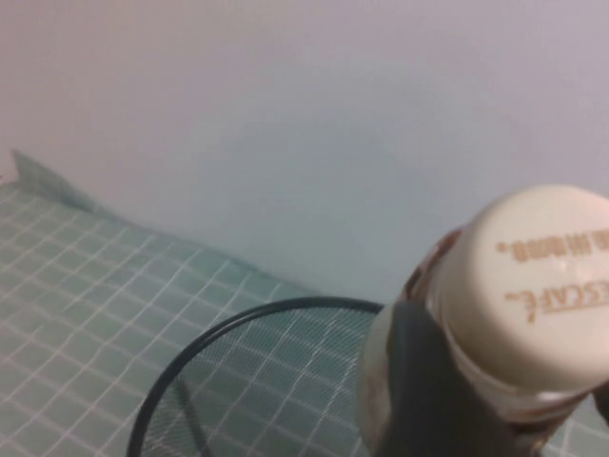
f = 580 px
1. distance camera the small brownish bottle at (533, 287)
Looks like 90 millimetres.
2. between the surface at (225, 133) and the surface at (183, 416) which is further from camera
The surface at (225, 133) is the farther one.
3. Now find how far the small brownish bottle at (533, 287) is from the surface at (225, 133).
approx 555 millimetres
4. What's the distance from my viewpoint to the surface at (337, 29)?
Around 480 millimetres.
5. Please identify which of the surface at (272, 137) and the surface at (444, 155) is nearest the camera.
The nearer one is the surface at (444, 155).
